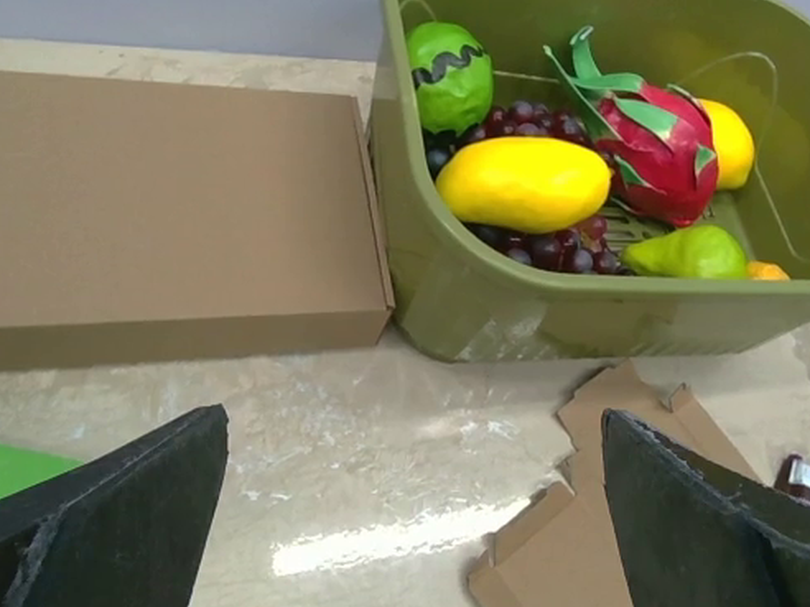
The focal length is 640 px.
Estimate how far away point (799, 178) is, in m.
0.54
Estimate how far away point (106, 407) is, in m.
0.39
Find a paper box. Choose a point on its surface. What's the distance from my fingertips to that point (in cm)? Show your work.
Where the fingertips would meet: pixel (411, 420), depth ~ 14.8 cm
Paper box: pixel (109, 219), depth ~ 37.7 cm
Forward = object depth - fingertip depth = 37.7 - 14.8 = 22.9 cm
Right of the fingertips ~ -19.2 cm
Down from the fingertips ~ -8.1 cm
Total distance = sqrt(forward**2 + right**2 + down**2) = sqrt(22.9**2 + (-19.2)**2 + (-8.1)**2) = 31.0 cm
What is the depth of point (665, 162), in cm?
49.5
